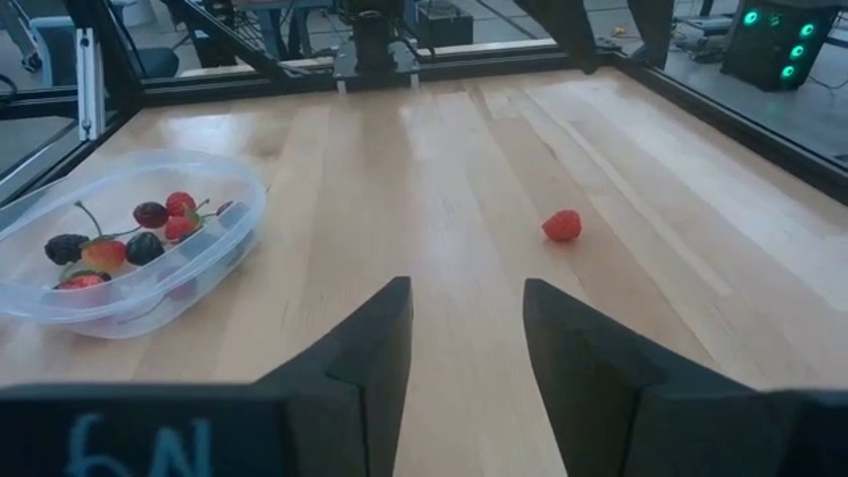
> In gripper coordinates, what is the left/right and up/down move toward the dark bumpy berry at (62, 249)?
left: 27.8 cm and down: 6.2 cm
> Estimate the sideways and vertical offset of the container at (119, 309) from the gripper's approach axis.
left: 18.4 cm and down: 6.7 cm
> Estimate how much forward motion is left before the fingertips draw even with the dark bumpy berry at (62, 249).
about 19.5 cm
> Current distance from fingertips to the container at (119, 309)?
about 22.8 cm
